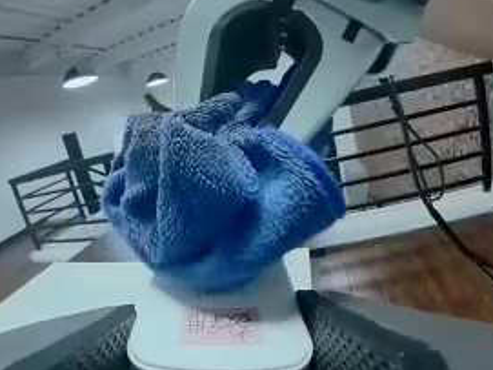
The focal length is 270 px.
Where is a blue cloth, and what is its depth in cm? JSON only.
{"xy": [210, 195], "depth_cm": 9.1}
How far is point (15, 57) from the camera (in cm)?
415.1
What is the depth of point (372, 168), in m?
1.787
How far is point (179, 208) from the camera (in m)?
0.094
